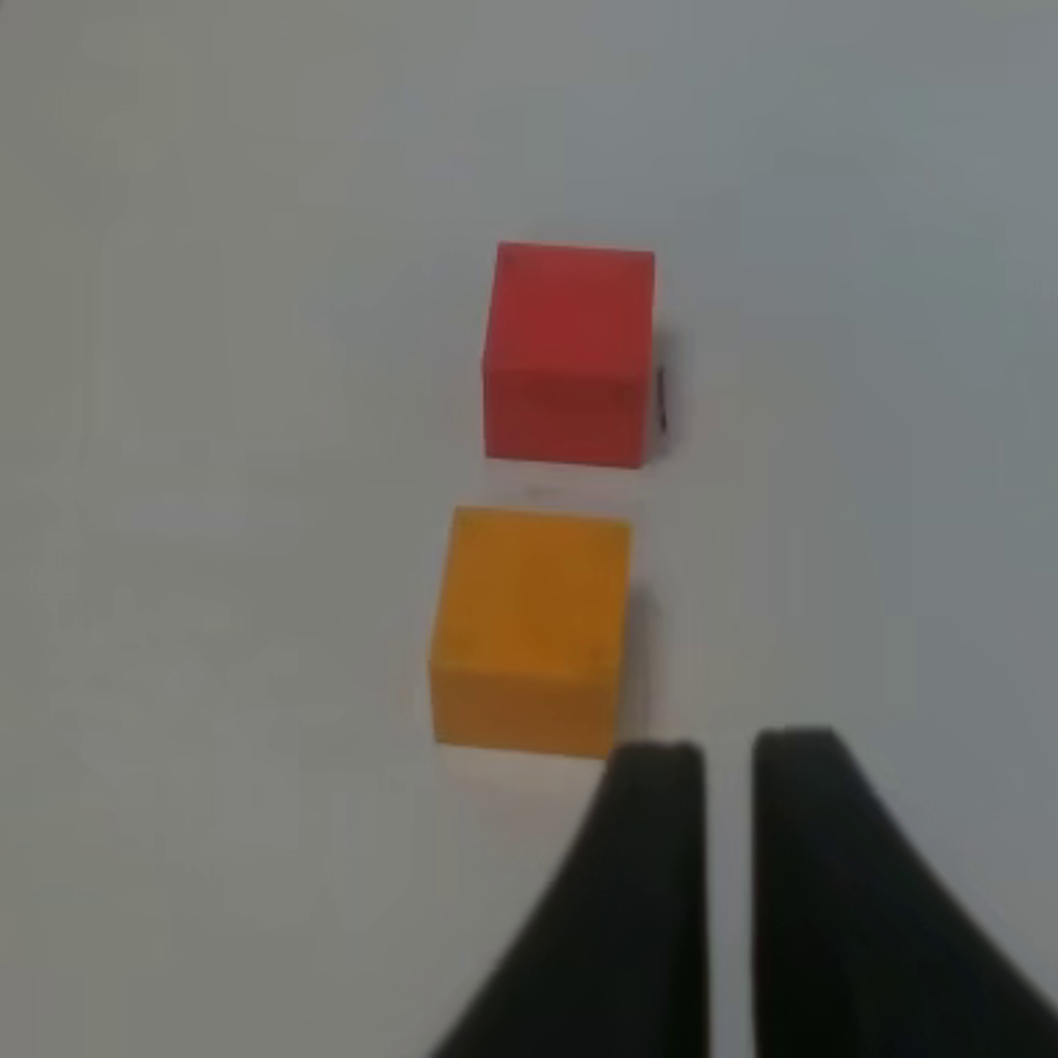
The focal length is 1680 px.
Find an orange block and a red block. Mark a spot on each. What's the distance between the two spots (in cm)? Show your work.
Orange block: at (531, 614), depth: about 36.2 cm
Red block: at (570, 332), depth: about 40.7 cm
Gap in the image plane: about 6.3 cm
Depth gap = 40.7 - 36.2 = 4.5 cm
Distance = sqrt(gap in the image plane^2 + depth gap^2) = sqrt(6.3^2 + 4.5^2) = 7.7 cm
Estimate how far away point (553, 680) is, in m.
0.357
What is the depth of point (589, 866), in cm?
9.7
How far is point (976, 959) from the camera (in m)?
0.087
